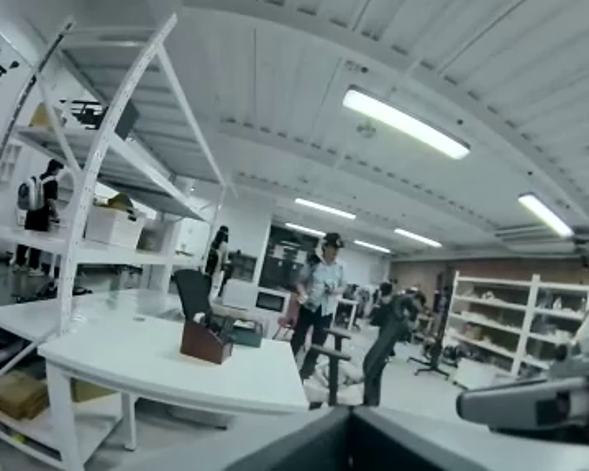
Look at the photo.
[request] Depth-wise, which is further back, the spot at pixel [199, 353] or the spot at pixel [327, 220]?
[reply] The spot at pixel [327, 220] is farther.
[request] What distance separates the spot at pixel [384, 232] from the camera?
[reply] Maybe 16.9 ft.
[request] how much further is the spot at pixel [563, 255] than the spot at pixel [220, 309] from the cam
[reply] Depth difference is 2.0 ft.
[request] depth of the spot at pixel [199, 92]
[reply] 8.7 ft.
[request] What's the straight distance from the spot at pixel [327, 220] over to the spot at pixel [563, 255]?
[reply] About 15.3 ft apart.
